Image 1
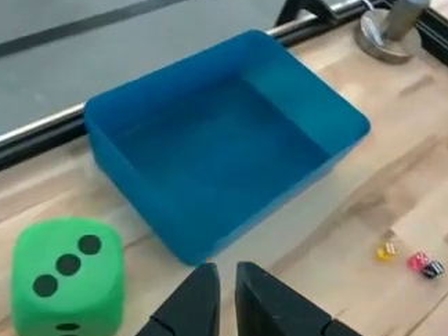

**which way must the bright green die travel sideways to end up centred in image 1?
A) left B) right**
B)

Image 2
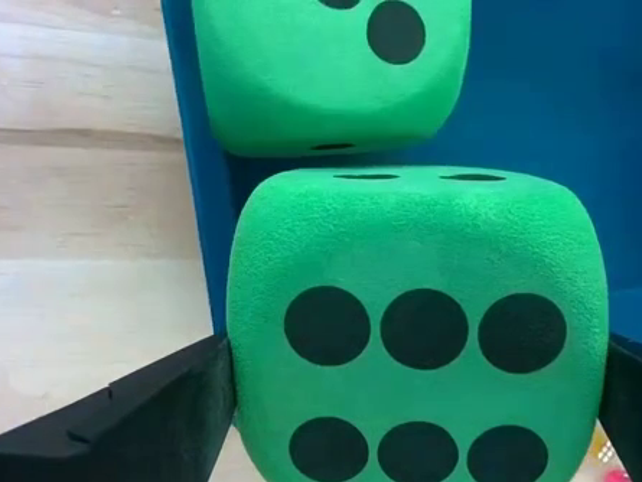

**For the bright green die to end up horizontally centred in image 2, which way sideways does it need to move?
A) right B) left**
B)

